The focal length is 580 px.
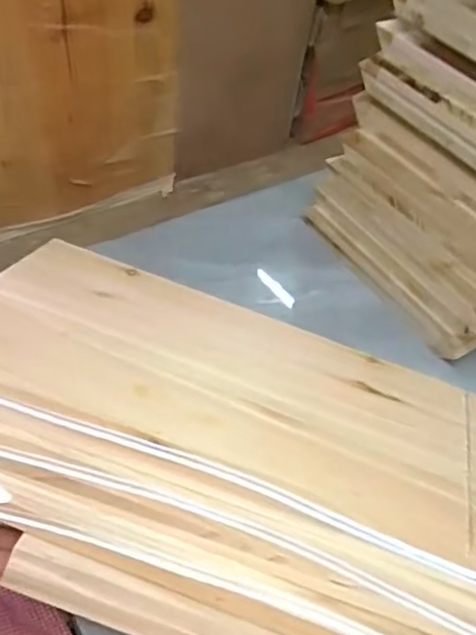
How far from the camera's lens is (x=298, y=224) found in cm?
71.5

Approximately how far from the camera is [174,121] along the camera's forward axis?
26.82 inches

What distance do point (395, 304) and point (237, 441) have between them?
305mm

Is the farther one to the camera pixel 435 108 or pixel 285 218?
pixel 285 218

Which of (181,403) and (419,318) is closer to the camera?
(181,403)

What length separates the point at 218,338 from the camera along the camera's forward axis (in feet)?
1.613

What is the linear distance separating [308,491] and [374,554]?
0.055m

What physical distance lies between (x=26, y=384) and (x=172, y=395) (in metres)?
0.107

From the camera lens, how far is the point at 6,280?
50.6 cm

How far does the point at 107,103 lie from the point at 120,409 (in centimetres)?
36.4

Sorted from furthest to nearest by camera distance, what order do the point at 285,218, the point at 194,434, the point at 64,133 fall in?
1. the point at 285,218
2. the point at 64,133
3. the point at 194,434

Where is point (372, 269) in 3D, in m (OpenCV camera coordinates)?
(0.147, -0.051, 0.651)

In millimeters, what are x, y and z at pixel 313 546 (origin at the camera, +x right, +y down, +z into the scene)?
(48, 146, 364)

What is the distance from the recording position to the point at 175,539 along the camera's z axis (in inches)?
14.30

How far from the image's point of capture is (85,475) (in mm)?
377

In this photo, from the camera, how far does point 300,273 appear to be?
0.662m

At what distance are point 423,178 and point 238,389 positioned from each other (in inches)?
10.78

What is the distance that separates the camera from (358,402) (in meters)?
0.464

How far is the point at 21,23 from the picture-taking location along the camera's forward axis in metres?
0.521

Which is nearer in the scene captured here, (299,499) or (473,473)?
(299,499)

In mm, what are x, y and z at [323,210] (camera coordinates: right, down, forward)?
(96, -122, 679)

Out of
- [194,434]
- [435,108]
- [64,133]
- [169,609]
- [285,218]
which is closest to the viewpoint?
[169,609]
